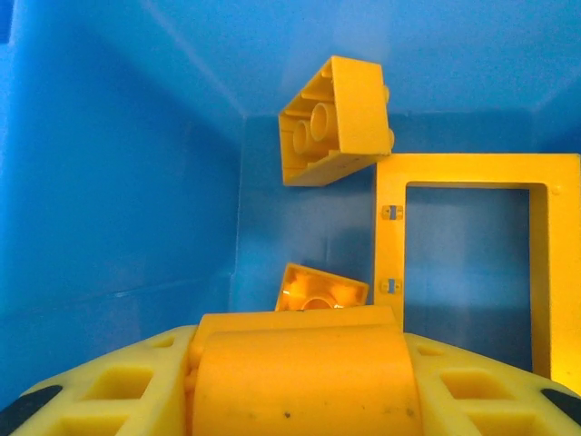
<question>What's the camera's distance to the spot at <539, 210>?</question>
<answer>11.8 centimetres</answer>
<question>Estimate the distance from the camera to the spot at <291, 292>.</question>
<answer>13.7 centimetres</answer>
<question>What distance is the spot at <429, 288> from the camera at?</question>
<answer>14.3 centimetres</answer>
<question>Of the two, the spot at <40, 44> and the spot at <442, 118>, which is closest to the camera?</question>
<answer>The spot at <40, 44></answer>
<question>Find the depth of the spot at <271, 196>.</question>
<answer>15.9 centimetres</answer>
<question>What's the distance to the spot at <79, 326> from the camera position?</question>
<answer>7.8 centimetres</answer>
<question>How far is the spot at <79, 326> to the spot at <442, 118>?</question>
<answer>14.5 centimetres</answer>
